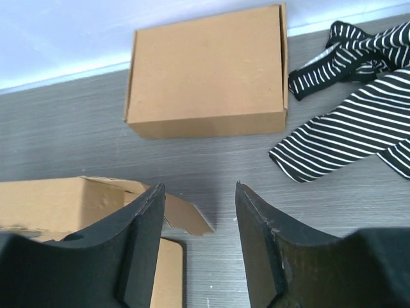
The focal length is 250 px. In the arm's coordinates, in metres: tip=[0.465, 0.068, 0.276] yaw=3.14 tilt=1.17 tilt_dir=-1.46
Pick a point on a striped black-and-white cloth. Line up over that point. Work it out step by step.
Striped black-and-white cloth: pixel (359, 135)
Where the gripper would land: (243, 213)
Error right in the image ≈ 0.161 m
Error up in the image ≈ 0.093 m
Image right, in the arm's axes = (cos(yaw), sin(yaw)) = (cos(3.14), sin(3.14)) = (-1.000, 0.002)
Image up, in the arm's axes = (-sin(yaw), cos(yaw)) = (-0.002, -1.000)
Move = error right · image right + error up · image up = 0.161 · (-1.000, 0.002) + 0.093 · (-0.002, -1.000) = (-0.161, -0.093) m
New position = tip + move = (0.465, 0.068) + (-0.161, -0.093) = (0.304, -0.025) m
Distance to move = √((-0.161)² + (-0.093)²) = 0.186 m
Already lined up (within 0.02 m)? 0.186 ≥ 0.02, so no
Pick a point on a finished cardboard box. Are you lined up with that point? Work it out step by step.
Finished cardboard box: pixel (205, 64)
Where the gripper would land: (243, 213)
Error right in the image ≈ -0.043 m
Error up in the image ≈ 0.230 m
Image right, in the arm's axes = (cos(yaw), sin(yaw)) = (cos(3.14), sin(3.14)) = (-1.000, 0.002)
Image up, in the arm's axes = (-sin(yaw), cos(yaw)) = (-0.002, -1.000)
Move = error right · image right + error up · image up = -0.043 · (-1.000, 0.002) + 0.230 · (-0.002, -1.000) = (0.043, -0.230) m
New position = tip + move = (0.465, 0.068) + (0.043, -0.230) = (0.508, -0.162) m
Distance to move = √(0.043² + (-0.230)²) = 0.234 m
Lined up (within 0.02 m)? 0.234 ≥ 0.02, so no
